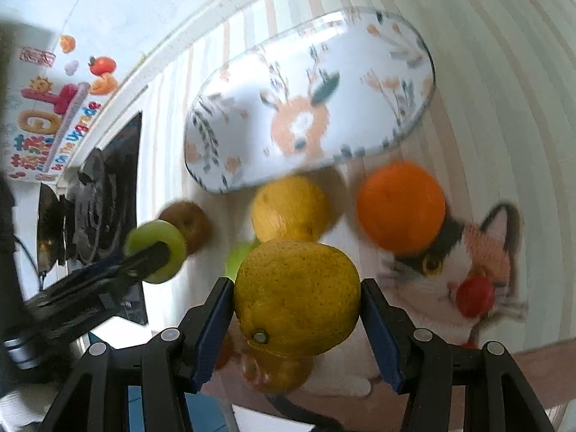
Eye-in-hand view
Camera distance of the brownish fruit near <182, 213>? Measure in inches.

10.2 inches

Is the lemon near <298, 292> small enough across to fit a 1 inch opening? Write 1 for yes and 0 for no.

0

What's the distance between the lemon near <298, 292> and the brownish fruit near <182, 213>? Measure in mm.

208 millimetres

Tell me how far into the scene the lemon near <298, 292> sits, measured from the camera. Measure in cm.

9.1 centimetres

